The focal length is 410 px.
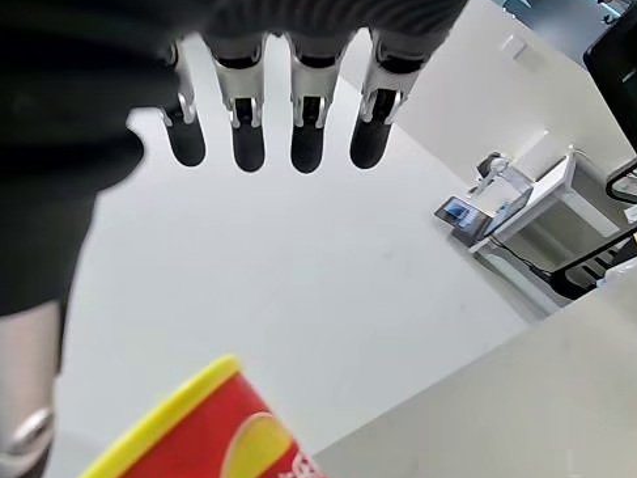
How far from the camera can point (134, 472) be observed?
0.268ft

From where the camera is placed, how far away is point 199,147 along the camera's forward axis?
0.192 meters

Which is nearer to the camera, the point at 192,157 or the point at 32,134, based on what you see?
the point at 32,134

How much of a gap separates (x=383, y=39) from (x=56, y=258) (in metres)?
0.094

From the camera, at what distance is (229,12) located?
0.076 meters

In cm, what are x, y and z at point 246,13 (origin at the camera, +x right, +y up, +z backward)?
(-1.4, 4.3, -7.8)

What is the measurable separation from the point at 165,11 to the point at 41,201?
0.094 feet

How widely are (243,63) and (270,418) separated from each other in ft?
0.363

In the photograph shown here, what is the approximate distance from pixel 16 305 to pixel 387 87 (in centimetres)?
12.9

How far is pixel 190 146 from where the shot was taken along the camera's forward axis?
0.607 ft

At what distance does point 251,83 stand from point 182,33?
97mm

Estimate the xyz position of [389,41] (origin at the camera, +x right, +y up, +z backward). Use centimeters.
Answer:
(1.8, 5.1, -10.9)

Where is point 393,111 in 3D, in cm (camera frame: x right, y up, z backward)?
(2.9, 5.0, -16.5)

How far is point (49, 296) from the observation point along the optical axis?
5.6 cm

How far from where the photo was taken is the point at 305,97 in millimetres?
166

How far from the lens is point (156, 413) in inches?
3.41

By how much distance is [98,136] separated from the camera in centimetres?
5.2

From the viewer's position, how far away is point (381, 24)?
86mm

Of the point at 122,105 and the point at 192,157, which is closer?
the point at 122,105
